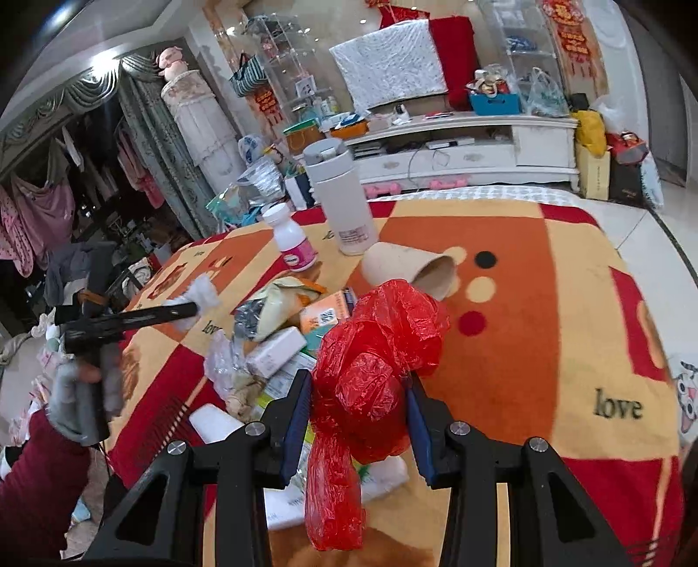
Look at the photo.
[request] which is nearer, the white thermos @ (345, 205) or the point at (361, 142)
(a) the white thermos @ (345, 205)
(b) the point at (361, 142)
[reply] (a)
[request] which is nearer, the red plastic bag @ (371, 367) or the tipped paper cup @ (406, 268)
(a) the tipped paper cup
(b) the red plastic bag
[reply] (b)
[request] which is nearer, the tissue wad @ (203, 297) or the cluttered white cabinet @ (458, 148)
(a) the tissue wad
(b) the cluttered white cabinet
[reply] (a)
[request] which is nearer, the pink-labelled white bottle @ (292, 244) or the point at (523, 181)
(a) the pink-labelled white bottle @ (292, 244)
(b) the point at (523, 181)
[reply] (a)
